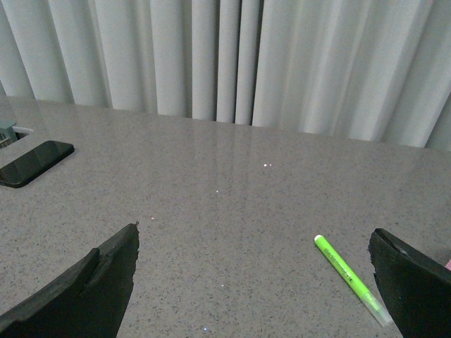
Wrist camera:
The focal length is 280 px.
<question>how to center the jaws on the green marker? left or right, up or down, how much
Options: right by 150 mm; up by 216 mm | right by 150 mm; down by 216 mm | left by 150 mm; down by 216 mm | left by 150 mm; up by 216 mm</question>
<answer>right by 150 mm; down by 216 mm</answer>
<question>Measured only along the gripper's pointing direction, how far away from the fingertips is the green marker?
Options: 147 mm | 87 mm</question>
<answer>147 mm</answer>
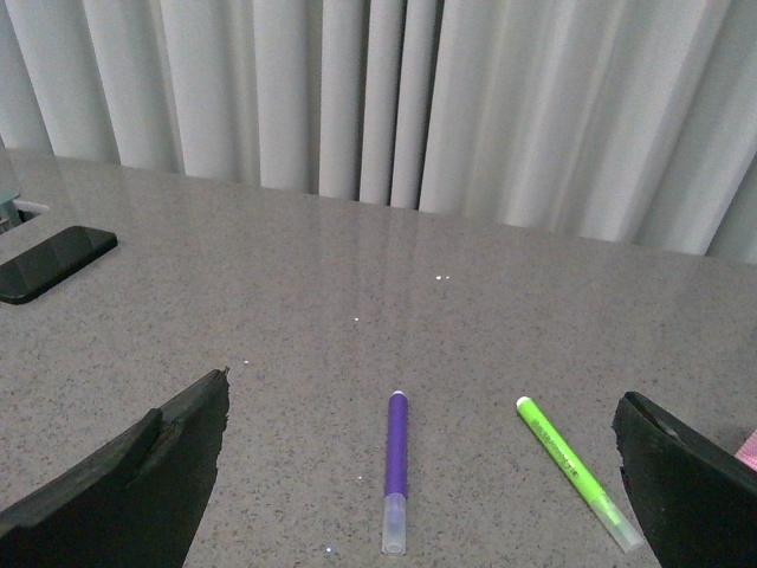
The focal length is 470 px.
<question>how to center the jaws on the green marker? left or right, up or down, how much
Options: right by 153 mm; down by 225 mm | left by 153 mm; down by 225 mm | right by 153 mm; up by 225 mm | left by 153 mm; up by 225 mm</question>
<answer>right by 153 mm; down by 225 mm</answer>
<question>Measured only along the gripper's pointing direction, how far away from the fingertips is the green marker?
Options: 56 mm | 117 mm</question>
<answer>117 mm</answer>
